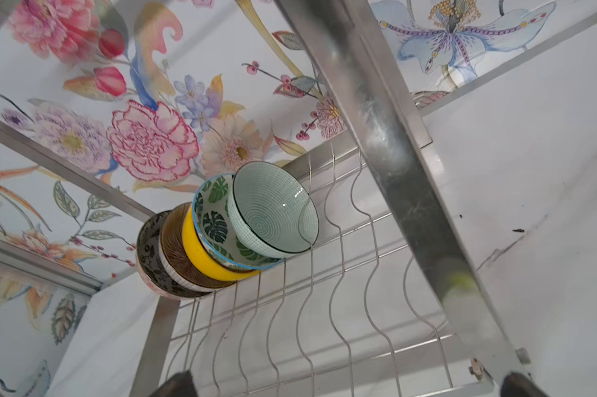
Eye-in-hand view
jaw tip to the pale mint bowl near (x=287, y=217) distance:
29.6 cm.
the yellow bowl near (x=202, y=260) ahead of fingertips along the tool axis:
21.4 cm.
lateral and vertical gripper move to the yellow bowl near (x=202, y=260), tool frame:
Left: 15.2 cm, then down: 10.0 cm.
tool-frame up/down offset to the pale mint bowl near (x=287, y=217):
Down: 8.3 cm.
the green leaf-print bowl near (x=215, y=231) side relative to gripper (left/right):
Left.
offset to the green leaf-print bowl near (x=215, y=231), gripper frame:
Left: 13.8 cm, then down: 7.4 cm, then forward: 22.5 cm.
